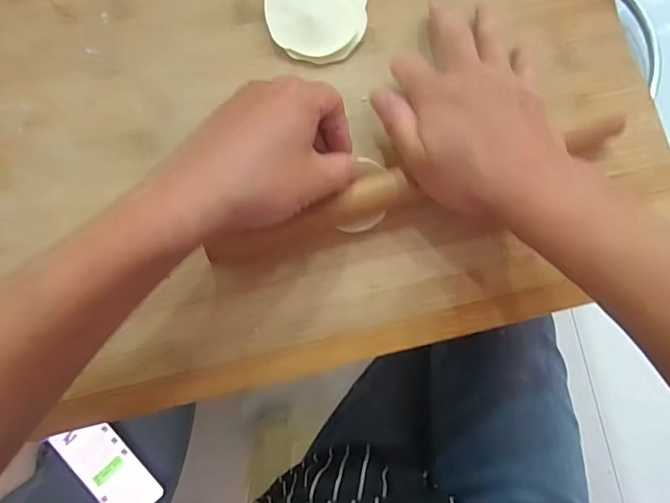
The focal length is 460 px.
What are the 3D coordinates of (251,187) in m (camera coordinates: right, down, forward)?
(-0.041, -0.032, 0.229)

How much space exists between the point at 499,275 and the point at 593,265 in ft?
0.31

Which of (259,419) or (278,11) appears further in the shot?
(259,419)

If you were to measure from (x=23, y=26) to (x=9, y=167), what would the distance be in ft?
0.37

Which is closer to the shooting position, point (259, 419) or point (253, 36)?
point (253, 36)

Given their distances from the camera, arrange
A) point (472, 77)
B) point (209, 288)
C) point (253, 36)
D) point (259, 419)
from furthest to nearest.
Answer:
1. point (259, 419)
2. point (253, 36)
3. point (209, 288)
4. point (472, 77)

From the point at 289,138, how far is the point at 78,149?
7.33 inches

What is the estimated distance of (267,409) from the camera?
1063 mm

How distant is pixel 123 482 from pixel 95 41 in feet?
1.72

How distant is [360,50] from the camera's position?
0.35 metres

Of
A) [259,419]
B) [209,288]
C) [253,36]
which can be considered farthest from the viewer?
[259,419]

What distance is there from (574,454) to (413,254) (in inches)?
10.83

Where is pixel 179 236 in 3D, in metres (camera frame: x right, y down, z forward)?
(-0.071, -0.007, 0.215)

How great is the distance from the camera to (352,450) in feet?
1.57

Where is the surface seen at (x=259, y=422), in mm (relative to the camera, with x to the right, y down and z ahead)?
(-170, 386, 1069)

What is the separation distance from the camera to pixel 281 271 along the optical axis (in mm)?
324

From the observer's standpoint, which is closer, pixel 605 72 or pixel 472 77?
pixel 472 77

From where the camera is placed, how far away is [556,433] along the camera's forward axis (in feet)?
1.39

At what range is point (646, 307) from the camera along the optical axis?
0.702ft

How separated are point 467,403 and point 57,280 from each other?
0.38 m

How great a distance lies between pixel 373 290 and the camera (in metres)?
0.32

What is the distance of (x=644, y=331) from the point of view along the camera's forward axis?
0.722ft

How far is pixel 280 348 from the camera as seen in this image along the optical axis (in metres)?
0.32
